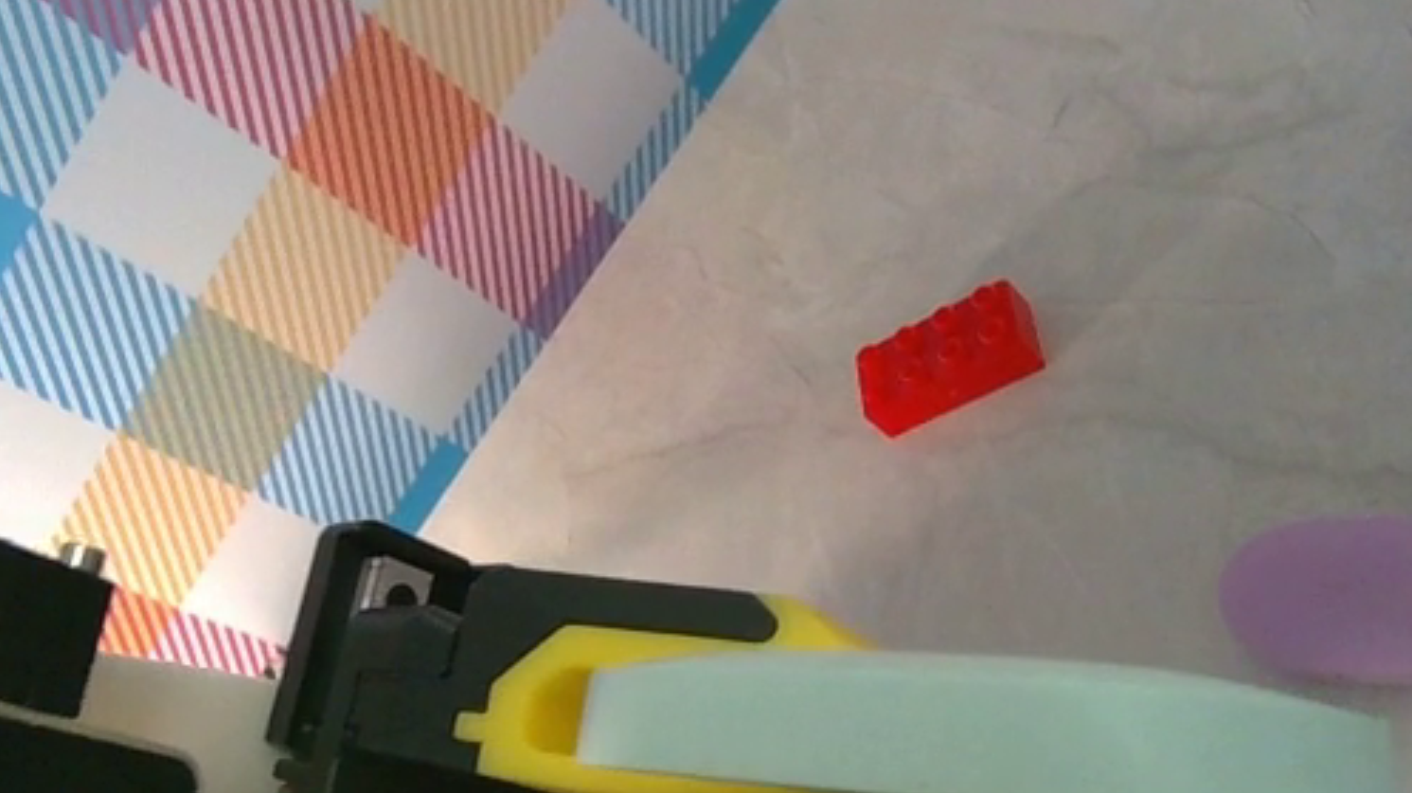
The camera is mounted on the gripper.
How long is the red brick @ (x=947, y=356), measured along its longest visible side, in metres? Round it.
About 0.07 metres

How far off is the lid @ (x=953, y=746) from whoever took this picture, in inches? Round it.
About 3 inches

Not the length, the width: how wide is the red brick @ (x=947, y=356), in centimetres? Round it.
About 4 centimetres

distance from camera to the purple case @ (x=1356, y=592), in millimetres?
About 281 millimetres

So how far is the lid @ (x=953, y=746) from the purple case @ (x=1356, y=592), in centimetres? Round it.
About 27 centimetres

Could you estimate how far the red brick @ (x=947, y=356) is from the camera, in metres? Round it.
About 0.40 metres

